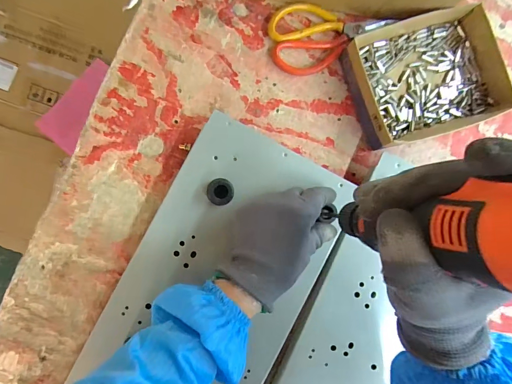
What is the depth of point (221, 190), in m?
0.371
